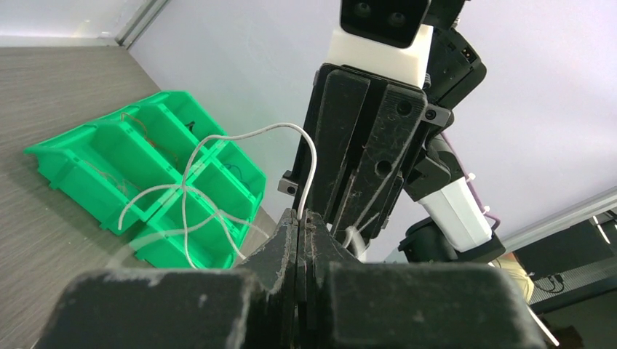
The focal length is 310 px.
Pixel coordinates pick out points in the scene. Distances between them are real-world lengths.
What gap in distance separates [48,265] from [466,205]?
1.758 feet

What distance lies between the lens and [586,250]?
2.865 feet

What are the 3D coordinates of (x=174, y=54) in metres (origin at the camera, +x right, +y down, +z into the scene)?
(-0.346, -0.313, 0.806)

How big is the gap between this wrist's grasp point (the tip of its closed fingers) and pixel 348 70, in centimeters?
7.9

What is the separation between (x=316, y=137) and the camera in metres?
0.17

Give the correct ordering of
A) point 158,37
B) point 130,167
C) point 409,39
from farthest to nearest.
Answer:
point 158,37
point 130,167
point 409,39

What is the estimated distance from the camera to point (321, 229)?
111mm

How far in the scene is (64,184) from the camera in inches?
17.91

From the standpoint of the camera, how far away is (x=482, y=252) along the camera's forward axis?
439 millimetres

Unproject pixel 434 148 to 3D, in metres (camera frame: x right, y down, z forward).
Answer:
(0.115, -0.025, 0.289)

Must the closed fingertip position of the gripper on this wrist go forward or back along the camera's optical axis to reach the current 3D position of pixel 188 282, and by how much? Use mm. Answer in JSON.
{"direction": "back", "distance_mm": 117}

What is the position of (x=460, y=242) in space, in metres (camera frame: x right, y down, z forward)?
(0.212, 0.094, 0.436)

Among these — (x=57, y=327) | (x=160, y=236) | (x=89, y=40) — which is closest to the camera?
(x=57, y=327)

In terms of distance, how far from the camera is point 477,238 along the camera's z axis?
42.9 centimetres

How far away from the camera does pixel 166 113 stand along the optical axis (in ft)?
2.09

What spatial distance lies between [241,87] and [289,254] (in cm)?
78.6

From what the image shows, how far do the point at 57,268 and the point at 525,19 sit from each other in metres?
0.93

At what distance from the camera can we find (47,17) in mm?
579

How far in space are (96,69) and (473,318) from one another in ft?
2.69

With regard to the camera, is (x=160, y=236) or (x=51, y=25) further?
(x=51, y=25)

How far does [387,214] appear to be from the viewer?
0.20m

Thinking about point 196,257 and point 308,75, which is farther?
point 308,75

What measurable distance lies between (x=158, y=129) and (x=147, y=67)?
0.29 metres

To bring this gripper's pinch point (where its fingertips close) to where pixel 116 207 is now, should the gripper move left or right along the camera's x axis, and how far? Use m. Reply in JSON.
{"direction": "left", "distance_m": 0.276}

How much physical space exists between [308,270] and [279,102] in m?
0.77

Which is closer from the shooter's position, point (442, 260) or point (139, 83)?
point (442, 260)

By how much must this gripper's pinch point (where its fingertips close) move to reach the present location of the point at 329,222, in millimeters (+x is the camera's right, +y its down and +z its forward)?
(15, 8, 25)
